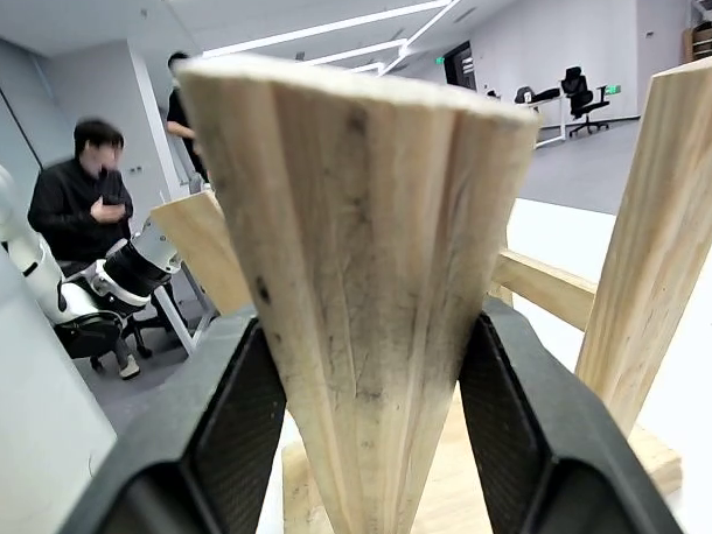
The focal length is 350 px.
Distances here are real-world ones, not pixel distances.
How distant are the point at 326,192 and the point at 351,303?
2.1 cm

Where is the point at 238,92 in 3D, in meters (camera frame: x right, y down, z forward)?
(-0.015, -0.022, 0.047)

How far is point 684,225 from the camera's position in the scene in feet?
0.343

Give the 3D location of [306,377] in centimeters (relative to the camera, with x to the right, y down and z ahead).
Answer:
(-1.1, 2.4, 7.6)

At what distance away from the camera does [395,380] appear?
7.5 cm

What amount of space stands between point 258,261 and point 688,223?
12.5 cm

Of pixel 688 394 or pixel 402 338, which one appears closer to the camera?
pixel 402 338

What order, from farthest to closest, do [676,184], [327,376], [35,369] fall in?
[35,369] > [676,184] > [327,376]

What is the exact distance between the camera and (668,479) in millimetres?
204

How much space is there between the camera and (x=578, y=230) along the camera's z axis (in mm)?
576

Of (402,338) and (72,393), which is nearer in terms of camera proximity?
(402,338)

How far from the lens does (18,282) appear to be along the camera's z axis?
0.210 m

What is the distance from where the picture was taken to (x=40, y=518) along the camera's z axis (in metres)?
0.175

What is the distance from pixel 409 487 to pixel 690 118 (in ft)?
0.421

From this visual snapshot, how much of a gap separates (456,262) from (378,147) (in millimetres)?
25

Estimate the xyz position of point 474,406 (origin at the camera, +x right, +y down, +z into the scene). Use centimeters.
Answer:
(2.6, 3.0, 7.5)

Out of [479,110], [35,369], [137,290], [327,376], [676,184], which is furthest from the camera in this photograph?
[137,290]

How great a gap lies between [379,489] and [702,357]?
33.4 centimetres

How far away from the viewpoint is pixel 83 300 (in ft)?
1.355

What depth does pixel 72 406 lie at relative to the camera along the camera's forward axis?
218mm

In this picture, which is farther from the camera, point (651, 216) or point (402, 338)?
point (651, 216)

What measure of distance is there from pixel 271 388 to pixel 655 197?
0.118m

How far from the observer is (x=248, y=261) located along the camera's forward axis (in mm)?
62
